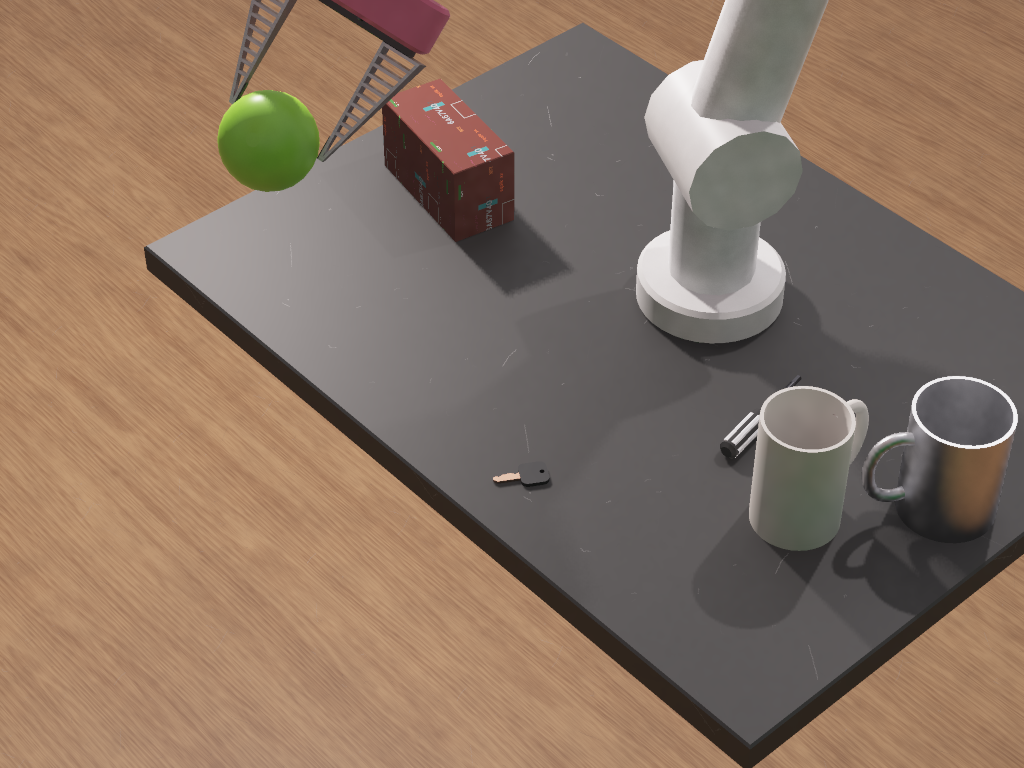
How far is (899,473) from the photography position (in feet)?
5.504

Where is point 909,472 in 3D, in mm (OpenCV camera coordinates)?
(306, 68, 1643)

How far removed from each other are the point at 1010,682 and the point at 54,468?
1.330 meters

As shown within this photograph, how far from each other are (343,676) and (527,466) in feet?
3.534

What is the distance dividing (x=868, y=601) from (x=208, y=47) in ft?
7.876

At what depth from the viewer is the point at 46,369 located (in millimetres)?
3141

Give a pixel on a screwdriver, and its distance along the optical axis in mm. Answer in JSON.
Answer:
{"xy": [745, 431], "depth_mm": 1726}

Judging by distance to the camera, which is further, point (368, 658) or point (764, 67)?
point (368, 658)

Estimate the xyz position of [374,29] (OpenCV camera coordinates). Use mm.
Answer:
(-102, -263, 1585)

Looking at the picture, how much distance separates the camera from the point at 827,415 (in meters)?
1.641

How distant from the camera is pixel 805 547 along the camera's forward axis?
1.652m

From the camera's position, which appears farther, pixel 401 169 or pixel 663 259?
pixel 401 169

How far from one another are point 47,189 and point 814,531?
2.106 m

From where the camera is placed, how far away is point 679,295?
1.821 m

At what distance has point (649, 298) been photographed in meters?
1.830

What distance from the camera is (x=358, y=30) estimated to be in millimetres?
3789

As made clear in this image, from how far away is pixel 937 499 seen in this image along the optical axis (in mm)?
1632

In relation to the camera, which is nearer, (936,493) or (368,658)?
(936,493)

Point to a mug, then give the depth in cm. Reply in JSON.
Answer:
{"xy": [945, 472], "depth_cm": 161.1}
